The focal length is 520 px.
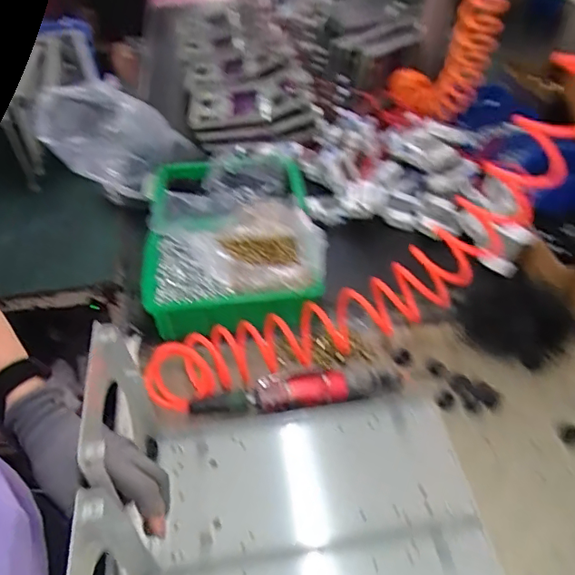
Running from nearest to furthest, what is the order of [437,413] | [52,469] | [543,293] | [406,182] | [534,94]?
[52,469], [437,413], [543,293], [406,182], [534,94]

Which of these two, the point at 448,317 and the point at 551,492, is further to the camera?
the point at 448,317

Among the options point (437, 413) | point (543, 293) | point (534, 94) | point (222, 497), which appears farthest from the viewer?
point (534, 94)

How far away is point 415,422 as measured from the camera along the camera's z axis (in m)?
0.64

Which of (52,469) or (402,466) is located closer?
(52,469)

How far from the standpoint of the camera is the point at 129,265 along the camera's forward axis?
0.85 metres

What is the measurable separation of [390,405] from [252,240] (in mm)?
310

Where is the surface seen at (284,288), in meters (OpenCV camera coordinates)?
(-0.004, 0.002, 0.688)

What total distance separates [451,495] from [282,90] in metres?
0.79

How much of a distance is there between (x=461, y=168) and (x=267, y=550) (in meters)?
0.67

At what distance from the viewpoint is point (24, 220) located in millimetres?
953

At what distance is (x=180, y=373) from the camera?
705 mm

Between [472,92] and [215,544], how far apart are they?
873mm

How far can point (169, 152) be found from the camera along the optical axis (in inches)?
36.83

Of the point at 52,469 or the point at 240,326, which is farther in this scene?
the point at 240,326

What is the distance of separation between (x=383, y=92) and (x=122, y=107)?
0.51 m

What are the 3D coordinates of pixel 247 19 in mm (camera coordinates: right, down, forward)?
(-96, -635, 1223)

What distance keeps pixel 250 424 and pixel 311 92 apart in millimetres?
684

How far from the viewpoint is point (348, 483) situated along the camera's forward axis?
58.7cm

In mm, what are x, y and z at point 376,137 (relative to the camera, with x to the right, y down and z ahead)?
(170, -286, 984)

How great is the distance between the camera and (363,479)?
1.936 feet

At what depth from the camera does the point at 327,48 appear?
1.12 metres

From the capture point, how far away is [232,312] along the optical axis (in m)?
0.69
